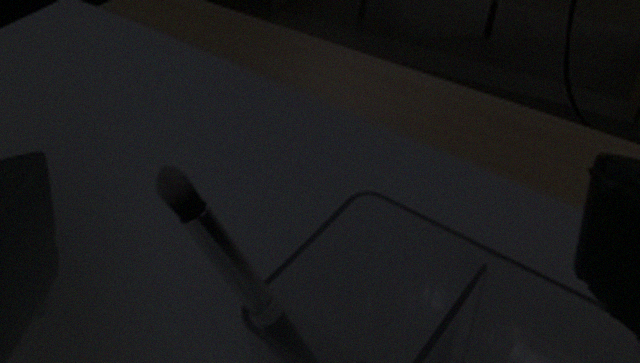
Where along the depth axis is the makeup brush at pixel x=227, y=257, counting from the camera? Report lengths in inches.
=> 5.3
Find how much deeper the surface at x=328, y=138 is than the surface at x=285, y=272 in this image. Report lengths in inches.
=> 7.8
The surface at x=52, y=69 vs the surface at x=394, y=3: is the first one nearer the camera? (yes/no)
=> Yes
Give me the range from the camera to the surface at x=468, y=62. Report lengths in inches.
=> 65.9
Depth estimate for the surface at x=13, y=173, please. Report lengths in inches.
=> 3.0
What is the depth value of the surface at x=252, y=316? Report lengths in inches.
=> 5.7
